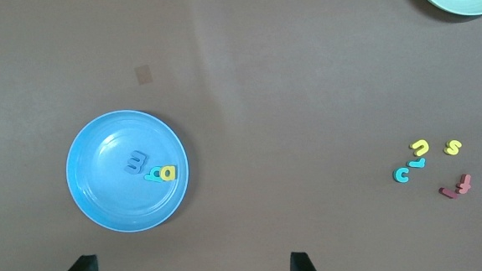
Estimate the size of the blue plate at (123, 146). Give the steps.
Real span ≈ 19.6 cm
Edges: (66, 171), (188, 171)
Span in pixels = 188 - 66 = 122 px
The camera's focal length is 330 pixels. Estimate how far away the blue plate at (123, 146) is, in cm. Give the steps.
Distance = focal length · real span / span in pixels = 330 · 19.6 / 122 = 53.0 cm
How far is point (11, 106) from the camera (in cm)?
54.0
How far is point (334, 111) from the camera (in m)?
0.536
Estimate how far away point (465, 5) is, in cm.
51.5
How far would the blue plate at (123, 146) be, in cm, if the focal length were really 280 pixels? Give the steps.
Distance = focal length · real span / span in pixels = 280 · 19.6 / 122 = 45.0 cm
